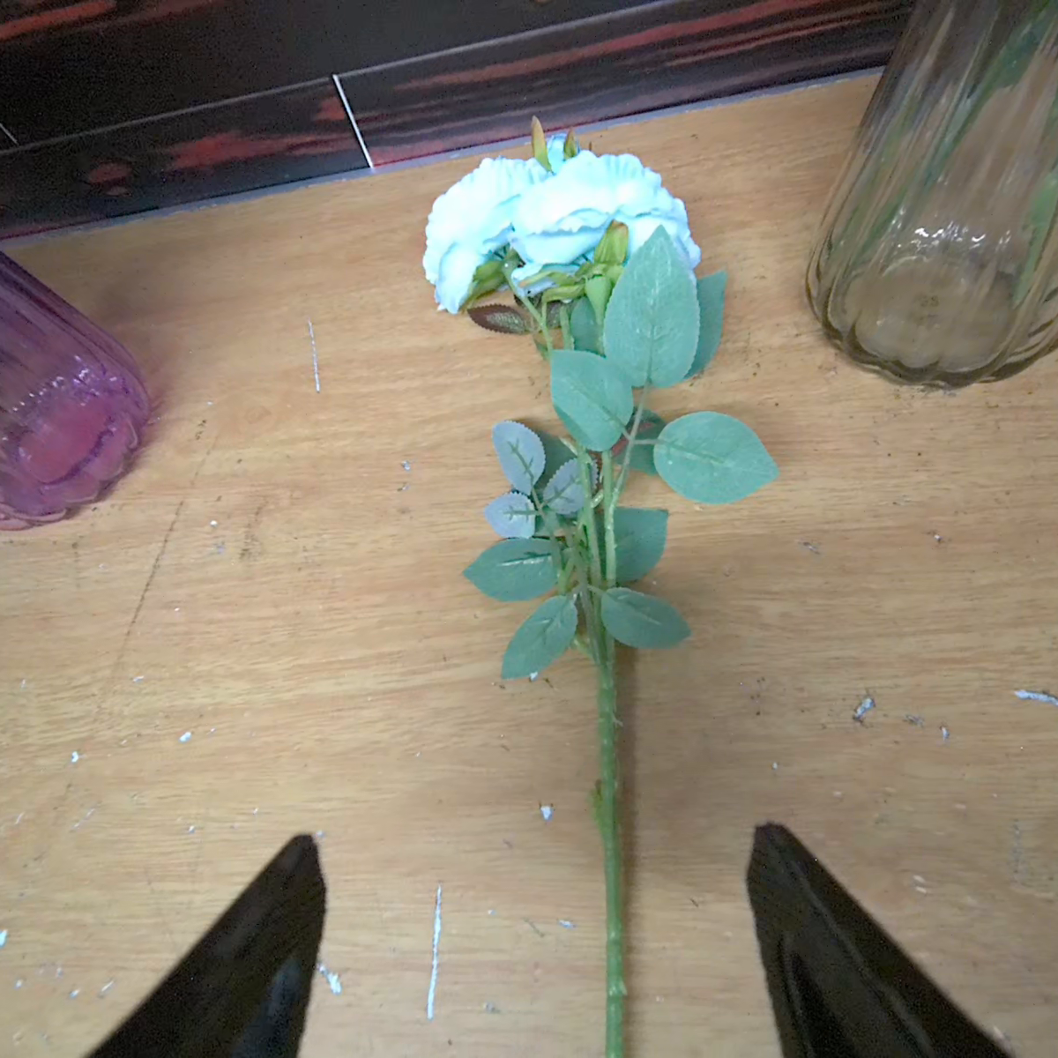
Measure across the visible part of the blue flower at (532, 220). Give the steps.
Actual span ≈ 10.9 cm
Edge pixels: (426, 240), (672, 194)
Span in the image = sqrt((672 - 426)^2 + (240 - 194)^2) = 250 px
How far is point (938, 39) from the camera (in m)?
0.173
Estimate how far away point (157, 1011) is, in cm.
6.7
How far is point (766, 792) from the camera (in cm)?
18.6
